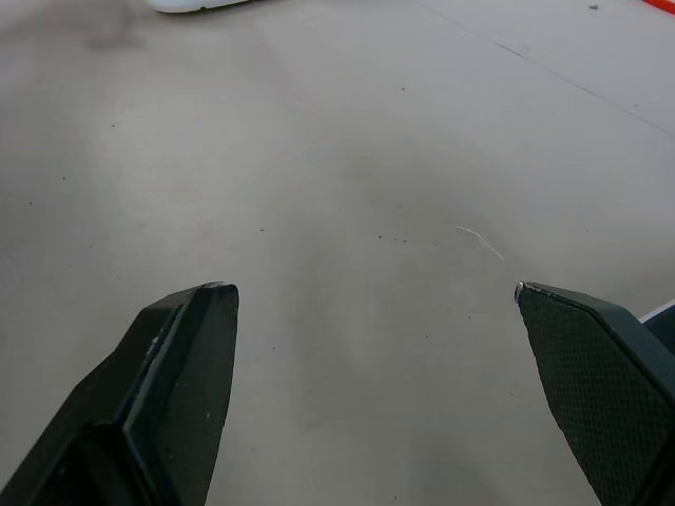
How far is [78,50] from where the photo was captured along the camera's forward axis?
29.5cm

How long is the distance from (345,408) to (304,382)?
1.6 centimetres

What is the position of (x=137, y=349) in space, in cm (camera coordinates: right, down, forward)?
(-3.1, 1.4, 6.3)

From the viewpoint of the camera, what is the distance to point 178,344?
0.217 ft

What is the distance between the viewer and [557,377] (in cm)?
8.4

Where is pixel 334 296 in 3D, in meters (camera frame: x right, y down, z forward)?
(-0.001, 0.015, 0.158)

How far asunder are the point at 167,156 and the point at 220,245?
2.83 inches

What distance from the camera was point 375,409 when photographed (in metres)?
0.128

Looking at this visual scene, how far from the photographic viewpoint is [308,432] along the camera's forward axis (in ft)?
0.401

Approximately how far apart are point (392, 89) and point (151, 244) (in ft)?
0.553

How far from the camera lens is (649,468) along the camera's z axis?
0.059m

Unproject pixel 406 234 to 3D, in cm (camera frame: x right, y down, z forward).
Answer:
(2.9, -0.9, 17.8)

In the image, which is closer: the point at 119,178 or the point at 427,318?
the point at 427,318

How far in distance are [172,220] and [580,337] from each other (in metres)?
0.168

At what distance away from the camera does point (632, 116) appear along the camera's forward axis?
239mm

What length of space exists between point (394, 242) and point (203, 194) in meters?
0.094

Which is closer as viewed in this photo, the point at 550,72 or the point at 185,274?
the point at 185,274

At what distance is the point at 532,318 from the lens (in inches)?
3.70

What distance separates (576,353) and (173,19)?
0.364 m

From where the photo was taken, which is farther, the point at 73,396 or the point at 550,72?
the point at 550,72

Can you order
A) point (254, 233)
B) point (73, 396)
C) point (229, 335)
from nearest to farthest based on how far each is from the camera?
point (73, 396)
point (229, 335)
point (254, 233)

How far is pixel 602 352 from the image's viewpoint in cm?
6.8

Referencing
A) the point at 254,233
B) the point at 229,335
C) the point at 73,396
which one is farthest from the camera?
the point at 254,233
